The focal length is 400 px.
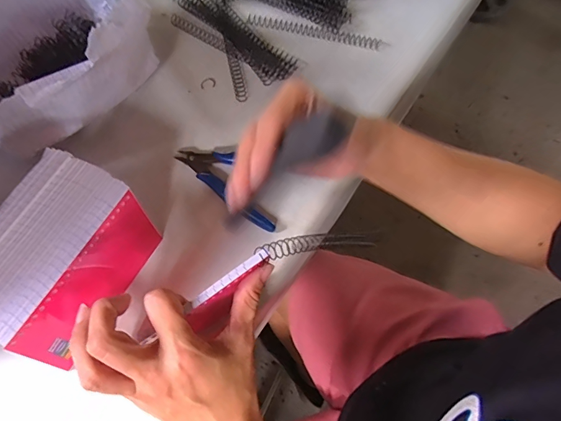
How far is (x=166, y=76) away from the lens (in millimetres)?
435

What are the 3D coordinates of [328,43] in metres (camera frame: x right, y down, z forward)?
(0.056, -0.199, 0.482)

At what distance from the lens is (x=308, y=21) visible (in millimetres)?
482

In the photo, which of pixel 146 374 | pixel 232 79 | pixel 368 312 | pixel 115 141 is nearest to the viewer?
pixel 146 374

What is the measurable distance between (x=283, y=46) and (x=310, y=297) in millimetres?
321

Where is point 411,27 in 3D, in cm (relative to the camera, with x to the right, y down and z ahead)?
(16.2, -23.0, 51.8)

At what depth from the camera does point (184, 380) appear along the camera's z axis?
233 mm

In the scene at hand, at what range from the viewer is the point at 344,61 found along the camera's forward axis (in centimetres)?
47.7

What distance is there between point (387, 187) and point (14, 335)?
11.59 inches

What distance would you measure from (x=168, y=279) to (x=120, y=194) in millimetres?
92

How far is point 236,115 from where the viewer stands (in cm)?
42.5

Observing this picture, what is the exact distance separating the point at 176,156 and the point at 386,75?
0.893ft

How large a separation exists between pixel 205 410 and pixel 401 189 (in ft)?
0.736

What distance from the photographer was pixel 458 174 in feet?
1.081

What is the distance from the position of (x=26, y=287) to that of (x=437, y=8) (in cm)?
57.0

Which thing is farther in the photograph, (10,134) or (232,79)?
(232,79)

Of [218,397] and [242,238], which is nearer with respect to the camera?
[218,397]

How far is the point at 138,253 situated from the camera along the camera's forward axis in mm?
327

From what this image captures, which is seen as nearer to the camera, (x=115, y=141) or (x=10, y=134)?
(x=10, y=134)

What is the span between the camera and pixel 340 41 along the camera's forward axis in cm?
48.3

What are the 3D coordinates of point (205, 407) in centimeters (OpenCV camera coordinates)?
(-4.8, 12.3, 24.2)

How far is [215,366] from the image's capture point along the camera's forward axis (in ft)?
0.800

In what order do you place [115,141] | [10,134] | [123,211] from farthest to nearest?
[115,141] > [10,134] > [123,211]
